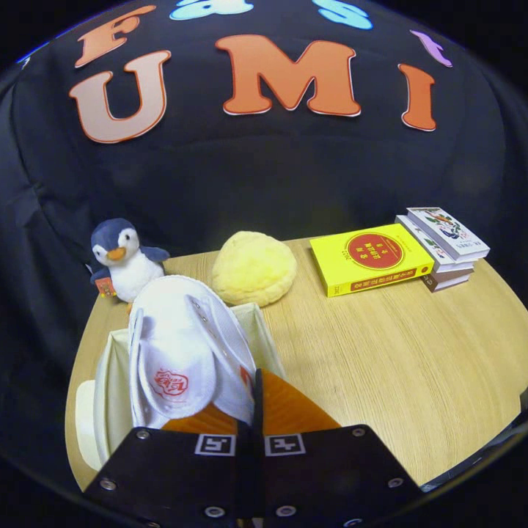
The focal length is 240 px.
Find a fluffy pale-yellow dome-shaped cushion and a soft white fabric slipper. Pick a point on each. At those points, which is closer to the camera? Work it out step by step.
Fluffy pale-yellow dome-shaped cushion: pixel (253, 277), depth ~ 41.2 cm
Soft white fabric slipper: pixel (187, 352), depth ~ 12.7 cm
Comparison: 12.7 < 41.2
Answer: soft white fabric slipper
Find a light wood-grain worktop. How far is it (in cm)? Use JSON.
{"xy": [418, 367], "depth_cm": 31.4}
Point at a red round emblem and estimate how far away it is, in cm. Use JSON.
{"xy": [370, 258], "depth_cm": 47.8}
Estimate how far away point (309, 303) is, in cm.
47.0
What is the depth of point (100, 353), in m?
0.410
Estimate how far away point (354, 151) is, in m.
0.528
